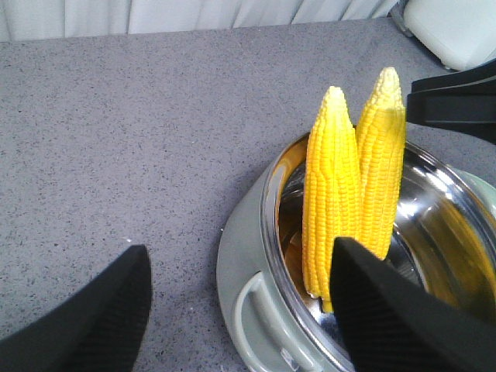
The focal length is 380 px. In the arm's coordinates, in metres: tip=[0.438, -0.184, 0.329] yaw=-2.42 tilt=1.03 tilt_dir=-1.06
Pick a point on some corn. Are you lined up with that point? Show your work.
Corn: at (331, 203)
Where the gripper would land, going straight down: below the image
Gap right in the image ≈ 0.126 m
Gap up in the image ≈ 0.116 m
Image right, in the arm's axes = (cos(yaw), sin(yaw)) = (cos(-2.42), sin(-2.42)) = (-0.751, -0.661)
Image up, in the arm's axes = (-sin(yaw), cos(yaw)) = (0.661, -0.751)
Move = gap right × image right + gap up × image up = 0.126 × (-0.751, -0.661) + 0.116 × (0.661, -0.751) = (-0.018, -0.170) m
Goal = tip + move = (0.438, -0.184) + (-0.018, -0.170) = (0.420, -0.354) m
Distance to move = √((-0.018)² + (-0.170)²) = 0.171 m
Lined up (within 0.02 m)? 0.171 ≥ 0.02, so no
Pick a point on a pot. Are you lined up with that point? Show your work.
Pot: at (443, 239)
Where the gripper would land, going straight down: below the image
Gap right in the image ≈ 0.274 m
Gap up in the image ≈ 0.122 m
Image right, in the arm's axes = (cos(yaw), sin(yaw)) = (cos(-2.42), sin(-2.42)) = (-0.751, -0.661)
Image up, in the arm's axes = (-sin(yaw), cos(yaw)) = (0.661, -0.751)
Move = gap right × image right + gap up × image up = 0.274 × (-0.751, -0.661) + 0.122 × (0.661, -0.751) = (-0.125, -0.273) m
Goal = tip + move = (0.438, -0.184) + (-0.125, -0.273) = (0.313, -0.457) m
Distance to move = √((-0.125)² + (-0.273)²) = 0.300 m
Lined up (within 0.02 m)? 0.300 ≥ 0.02, so no
